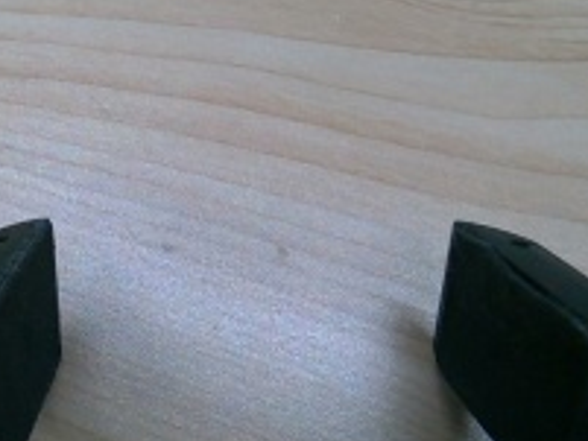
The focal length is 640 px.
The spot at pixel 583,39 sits 154 millimeters from the camera.
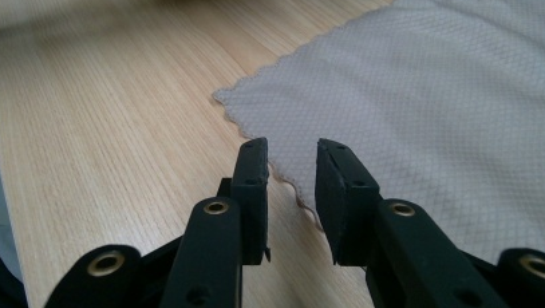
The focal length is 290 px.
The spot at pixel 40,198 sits 127 millimeters from the camera.
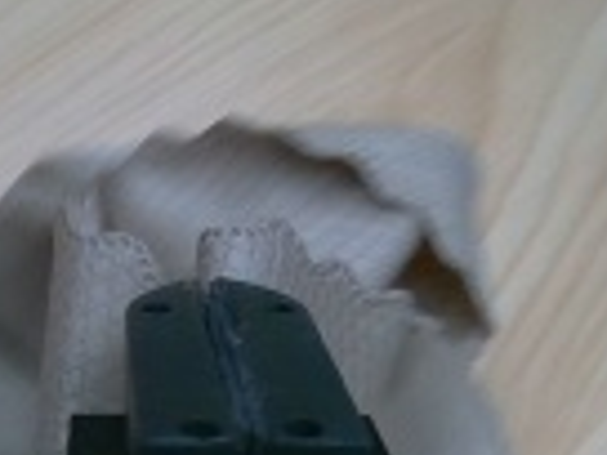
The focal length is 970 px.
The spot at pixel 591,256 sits 240 millimeters from the camera.
